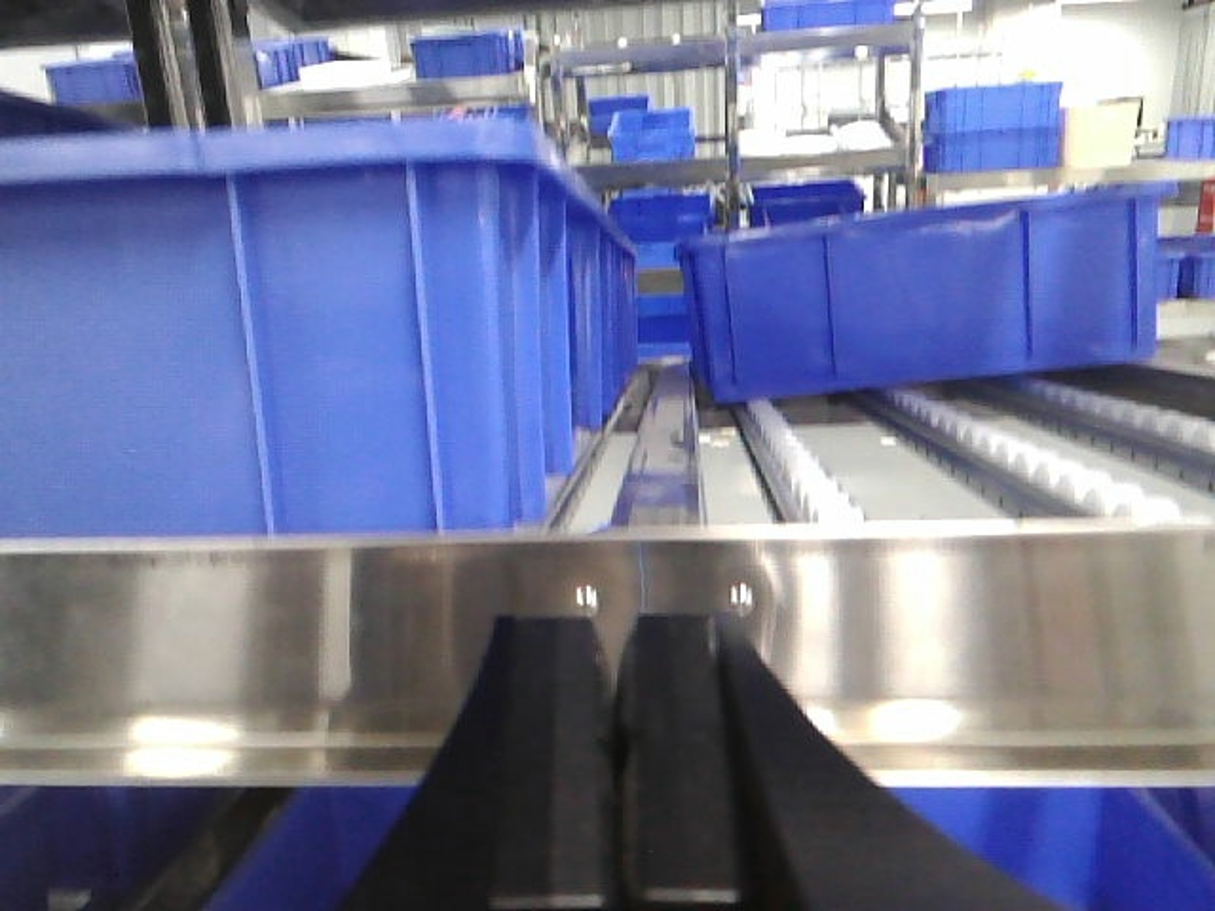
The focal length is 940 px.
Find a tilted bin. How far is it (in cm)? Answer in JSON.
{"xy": [931, 293], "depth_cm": 96.1}
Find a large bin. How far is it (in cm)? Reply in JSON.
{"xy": [287, 323], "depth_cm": 35.3}
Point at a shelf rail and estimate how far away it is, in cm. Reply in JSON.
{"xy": [287, 648], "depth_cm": 36.0}
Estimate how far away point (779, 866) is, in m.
0.068
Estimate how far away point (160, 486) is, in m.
0.370
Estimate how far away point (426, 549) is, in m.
0.349
